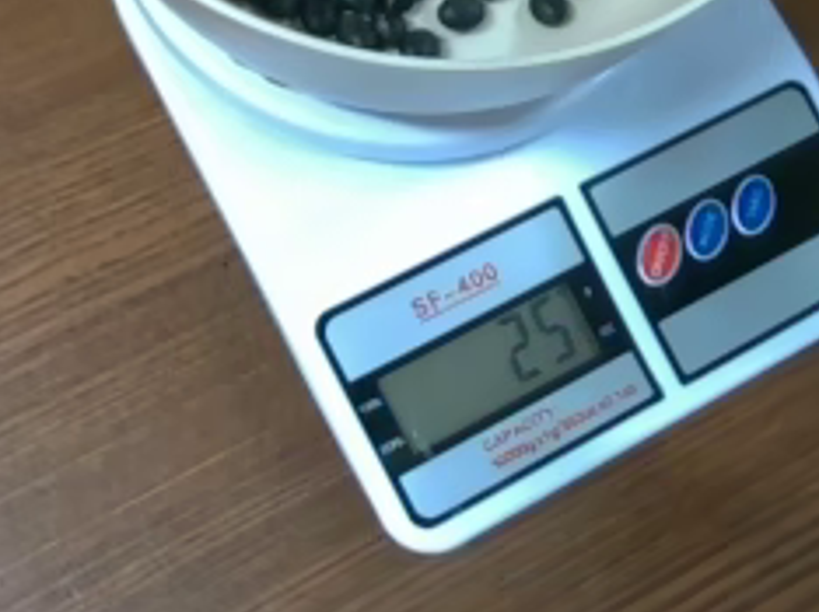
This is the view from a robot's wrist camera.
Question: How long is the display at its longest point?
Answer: 0.051 m

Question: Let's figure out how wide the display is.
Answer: 0.020 m

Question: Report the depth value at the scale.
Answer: 0.276 m

